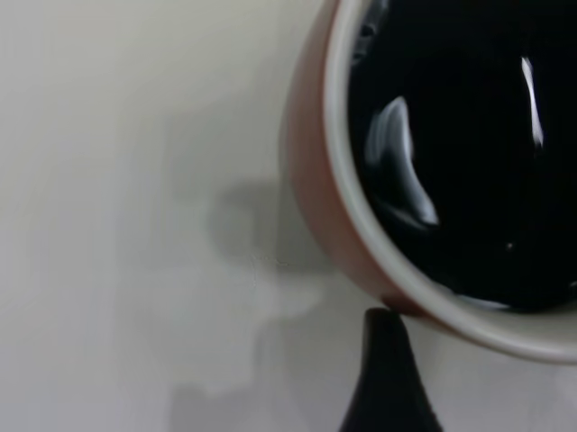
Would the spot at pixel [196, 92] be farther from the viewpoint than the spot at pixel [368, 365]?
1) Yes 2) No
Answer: 1
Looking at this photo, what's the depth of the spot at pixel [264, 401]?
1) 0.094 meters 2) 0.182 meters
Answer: 2
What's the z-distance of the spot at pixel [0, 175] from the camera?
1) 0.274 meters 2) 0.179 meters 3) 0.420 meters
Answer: 2
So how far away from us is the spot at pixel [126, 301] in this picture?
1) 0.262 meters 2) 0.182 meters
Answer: 2
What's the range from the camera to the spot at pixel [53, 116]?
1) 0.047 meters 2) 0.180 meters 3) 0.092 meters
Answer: 2
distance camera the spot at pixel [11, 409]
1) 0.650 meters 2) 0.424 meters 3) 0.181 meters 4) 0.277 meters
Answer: 3
